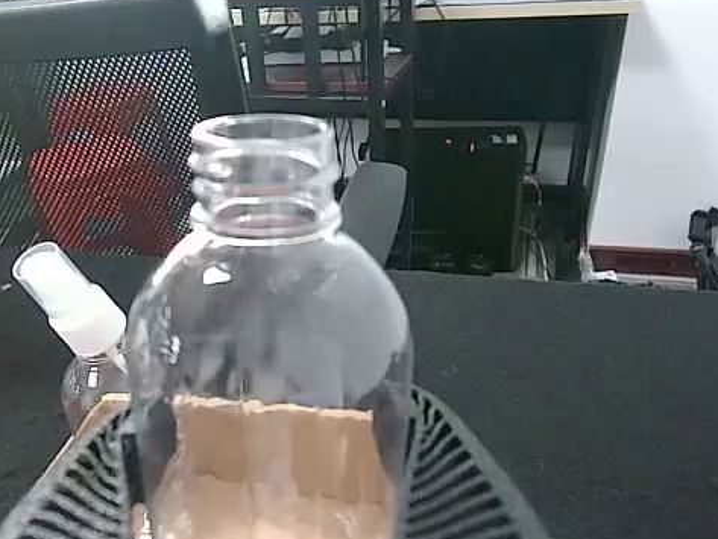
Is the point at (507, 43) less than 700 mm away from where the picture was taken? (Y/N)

N

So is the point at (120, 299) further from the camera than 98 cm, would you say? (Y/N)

N

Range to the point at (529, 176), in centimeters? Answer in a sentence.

From the lens, the point at (529, 176) is about 180 cm away.

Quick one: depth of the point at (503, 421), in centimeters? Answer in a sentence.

The distance between the lens and the point at (503, 421) is 34 cm.

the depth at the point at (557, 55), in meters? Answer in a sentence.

From the viewpoint of this photo, the point at (557, 55) is 1.63 m away.

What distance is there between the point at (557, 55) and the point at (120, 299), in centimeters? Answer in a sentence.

The straight-line distance between the point at (557, 55) and the point at (120, 299) is 142 cm.

